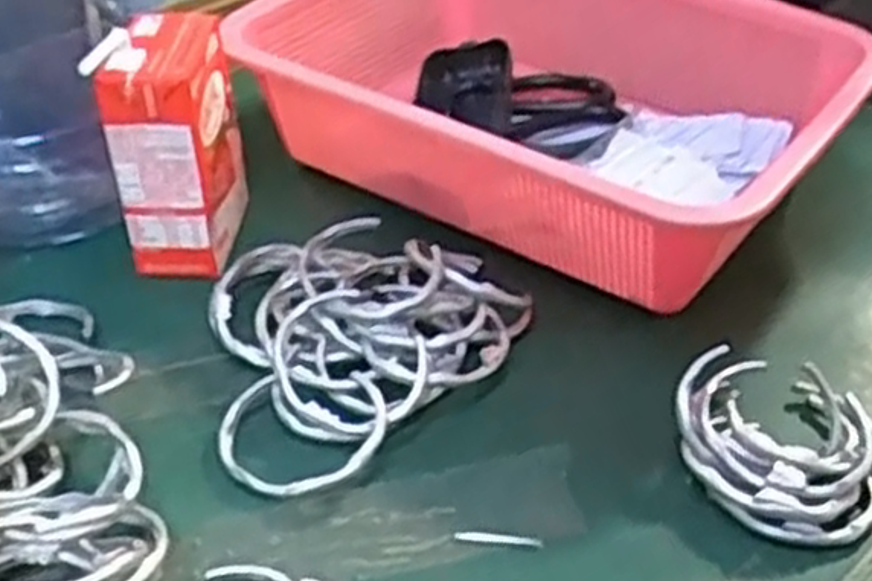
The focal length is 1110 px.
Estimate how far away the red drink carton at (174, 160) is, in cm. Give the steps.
Endpoints: (147, 13), (198, 277)
Real size ≈ 12.8 cm
Apparent size = sqrt((198 - 147)^2 + (277 - 13)^2) = 269 px
Depth = focal length * real size / apparent size = 1110 * 12.8 / 269 = 52.8 cm
